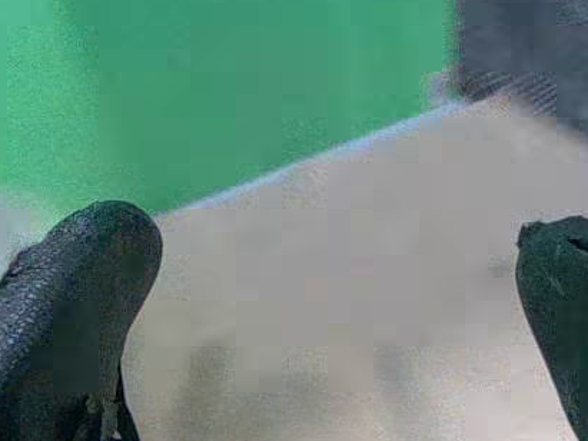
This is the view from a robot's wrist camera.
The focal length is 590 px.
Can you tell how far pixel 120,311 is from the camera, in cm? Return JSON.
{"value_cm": 8.5}
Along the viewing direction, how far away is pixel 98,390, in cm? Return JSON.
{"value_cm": 7.8}
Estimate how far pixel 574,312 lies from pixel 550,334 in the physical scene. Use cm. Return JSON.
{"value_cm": 1.0}
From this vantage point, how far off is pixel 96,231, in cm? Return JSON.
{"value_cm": 8.2}
